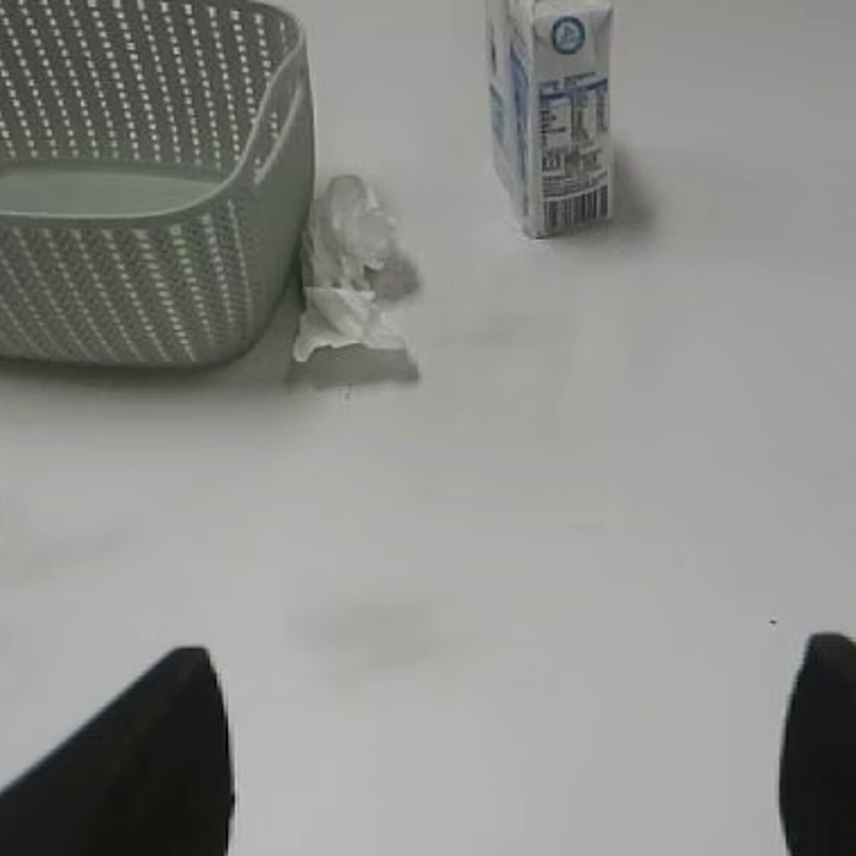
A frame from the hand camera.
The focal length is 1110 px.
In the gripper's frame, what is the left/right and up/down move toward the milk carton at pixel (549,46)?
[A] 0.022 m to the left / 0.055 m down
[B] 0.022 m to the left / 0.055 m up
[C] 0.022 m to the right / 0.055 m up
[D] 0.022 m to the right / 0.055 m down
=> [C] 0.022 m to the right / 0.055 m up
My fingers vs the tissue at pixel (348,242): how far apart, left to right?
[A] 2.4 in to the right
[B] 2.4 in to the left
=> [B] 2.4 in to the left
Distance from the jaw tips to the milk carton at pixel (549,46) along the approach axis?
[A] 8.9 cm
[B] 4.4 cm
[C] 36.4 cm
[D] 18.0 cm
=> [C] 36.4 cm
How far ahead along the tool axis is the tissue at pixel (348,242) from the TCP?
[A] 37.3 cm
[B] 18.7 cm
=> [A] 37.3 cm
